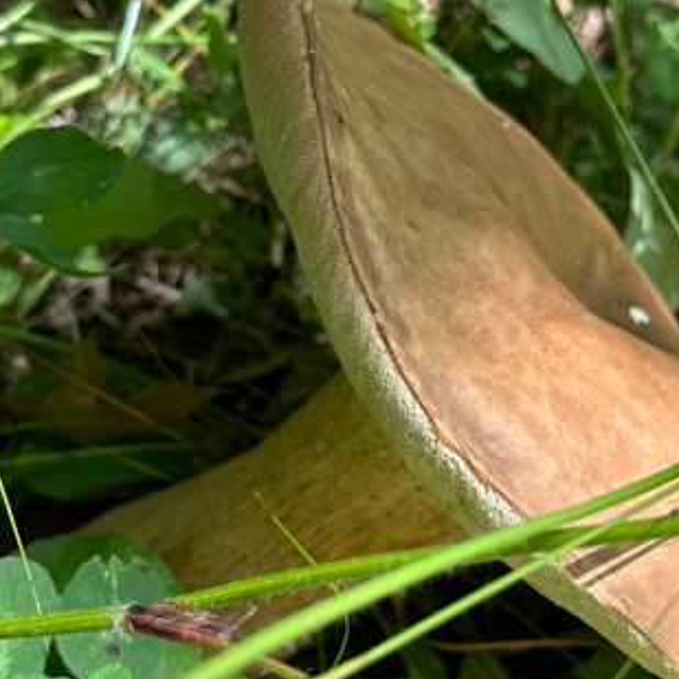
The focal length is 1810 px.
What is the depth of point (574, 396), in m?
0.25
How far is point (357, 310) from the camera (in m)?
0.24
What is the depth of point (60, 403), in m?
0.36
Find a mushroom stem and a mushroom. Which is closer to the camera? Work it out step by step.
Mushroom stem: at (286, 504), depth: about 31.2 cm
Mushroom: at (508, 392), depth: about 24.3 cm
Compare the depths: 24.3 < 31.2
Closer: mushroom
